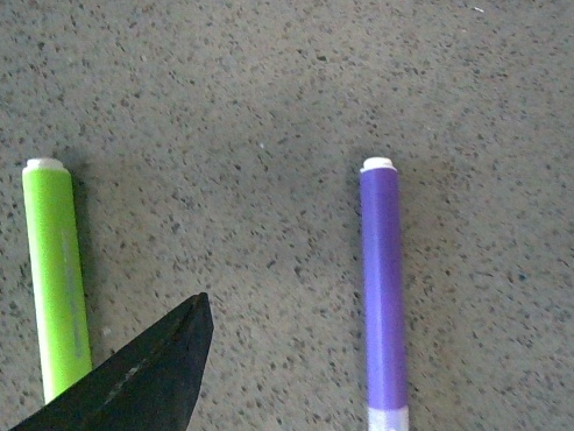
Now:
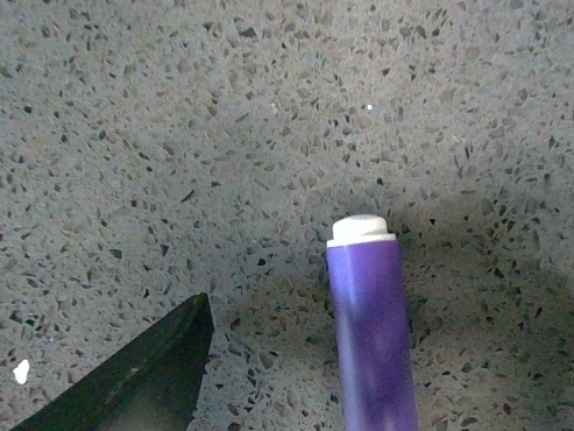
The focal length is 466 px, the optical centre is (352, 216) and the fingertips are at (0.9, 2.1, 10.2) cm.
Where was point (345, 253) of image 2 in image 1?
[371, 173]
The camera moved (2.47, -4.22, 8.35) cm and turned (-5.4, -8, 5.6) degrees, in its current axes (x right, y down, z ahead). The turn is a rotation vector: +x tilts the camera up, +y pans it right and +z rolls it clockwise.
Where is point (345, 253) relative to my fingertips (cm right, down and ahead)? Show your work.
Match in image 1: (371, 173)
Lens distortion: small
Corrected for the turn = (371, 173) rotated by (5.4, 8, -5.6) degrees = (431, 122)
Disparity in y = 122 - 253 = -131 px
Pixels from centre = 122 - 216 = -94 px
Depth = (focal length * move down - pixels from centre * move ahead) / disparity = (466 * (-4.22) - (-94) * 8.35) / (-131) = (-1966.52 - (-784.9)) / (-131) = -1181.62 / (-131) = 9.0 cm
Right of the camera = (x - centre x) * depth / focal length = (345 - 352) * 9.0 / 466 = -0.1 cm
Down from the camera = (y - centre y) * depth / focal length = (253 - 216) * 9.0 / 466 = 0.7 cm
Offset = (right, down, depth) - fingertips = (-0.1, 0.7, 9.0) - (0.9, 2.1, 10.2) = (-1.0, -1.4, -1.2) cm
Between the fingers? maybe
